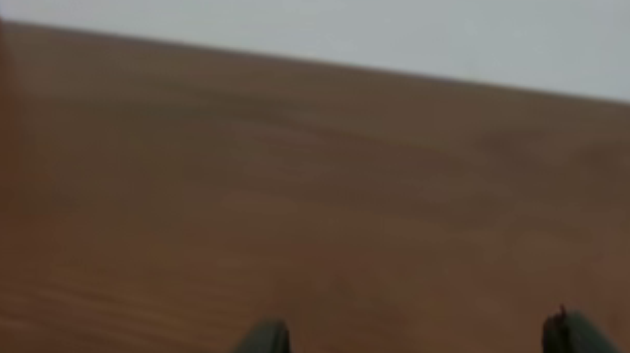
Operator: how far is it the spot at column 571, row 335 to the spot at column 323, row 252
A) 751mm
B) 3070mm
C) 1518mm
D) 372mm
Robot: D)
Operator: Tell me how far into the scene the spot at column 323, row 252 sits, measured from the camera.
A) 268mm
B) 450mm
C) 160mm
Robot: B)
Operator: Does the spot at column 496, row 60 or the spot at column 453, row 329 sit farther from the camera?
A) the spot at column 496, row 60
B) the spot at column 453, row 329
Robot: A)
